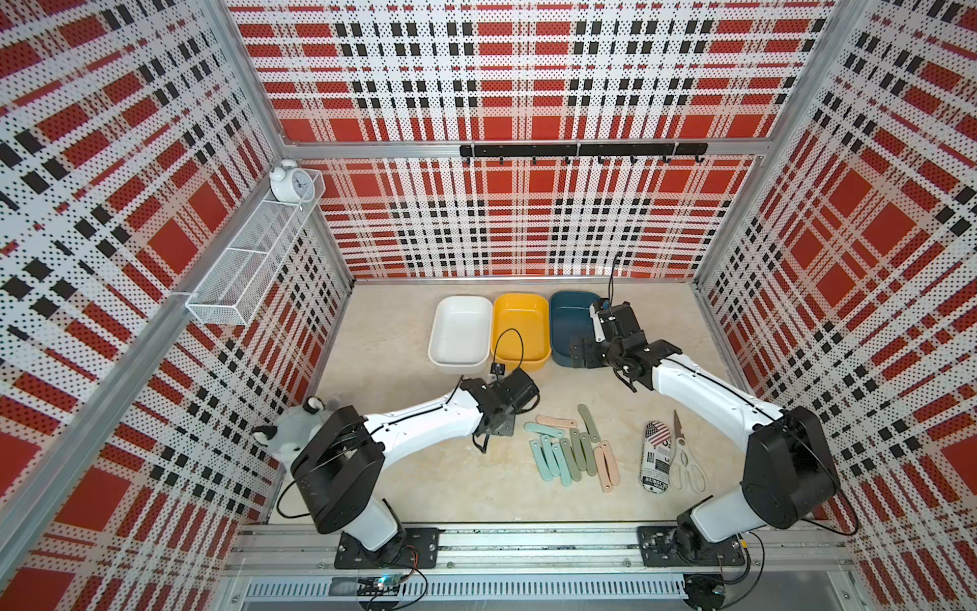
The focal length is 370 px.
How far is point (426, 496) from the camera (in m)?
0.833
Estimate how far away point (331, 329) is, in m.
1.182
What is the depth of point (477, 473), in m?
0.855
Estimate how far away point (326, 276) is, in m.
1.166
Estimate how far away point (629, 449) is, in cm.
89.2
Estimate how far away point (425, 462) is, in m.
0.863
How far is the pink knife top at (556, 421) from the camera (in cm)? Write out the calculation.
Actual span ≈ 10.5 cm
Endpoints: (535, 418), (578, 424)
Apparent span = sqrt((578 - 535)^2 + (424 - 418)^2) = 43 px
Depth = focal length * actual span / apparent span = 370 * 10.5 / 43 = 90.3 cm
